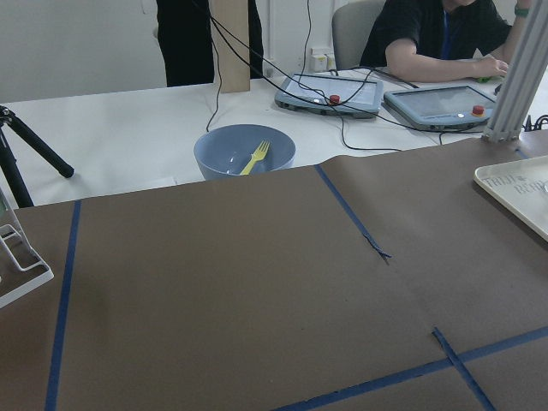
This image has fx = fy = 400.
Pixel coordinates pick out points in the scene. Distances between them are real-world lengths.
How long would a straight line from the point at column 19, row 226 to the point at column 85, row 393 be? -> 253 millimetres
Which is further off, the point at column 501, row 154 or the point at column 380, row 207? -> The point at column 501, row 154
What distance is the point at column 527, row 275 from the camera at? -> 517 millimetres
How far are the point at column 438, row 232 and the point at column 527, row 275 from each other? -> 121 millimetres
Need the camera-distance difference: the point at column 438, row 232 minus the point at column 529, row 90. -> -145 millimetres
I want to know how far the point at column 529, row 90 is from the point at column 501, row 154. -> 123 millimetres
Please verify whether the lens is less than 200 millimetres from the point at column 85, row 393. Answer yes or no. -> No
